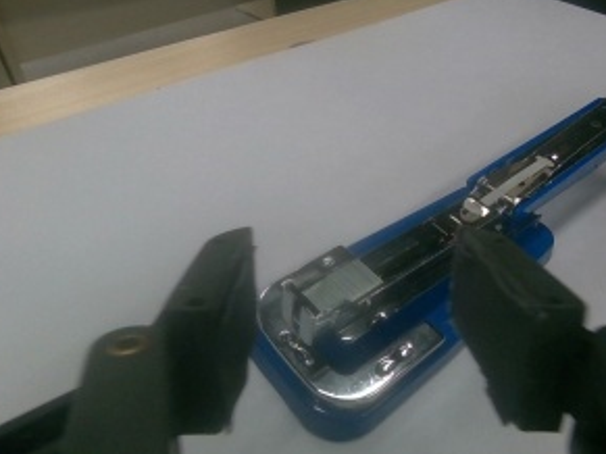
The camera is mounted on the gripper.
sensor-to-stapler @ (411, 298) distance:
14.8 cm
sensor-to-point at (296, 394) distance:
13.9 cm
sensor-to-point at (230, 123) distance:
26.1 cm
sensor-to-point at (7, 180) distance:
21.8 cm
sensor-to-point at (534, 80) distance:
31.8 cm
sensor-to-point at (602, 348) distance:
6.6 cm
